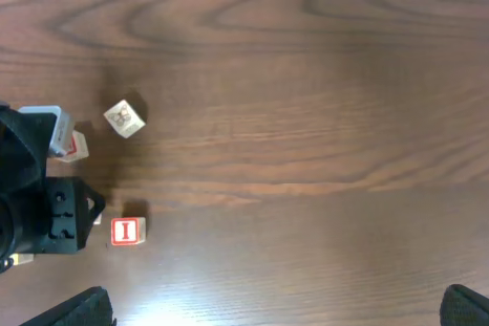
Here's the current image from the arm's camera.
Operator: If the two vertical halves of the frame changed places, would the block near (124, 120) be found to the left of the centre line?
Robot: no
Operator: From the camera's view, to which side is the gripper displaced from the block near (124, 120), right or left?
Robot: right
Operator: Suppose the picture is rotated 270 degrees clockwise. Is the cube near (78, 153) then in the bottom or top half?
Robot: bottom
Operator: Suppose the image is cut in two down the middle and only the right piece is saved. Is the cube near (78, 153) in the saved piece?
Robot: no
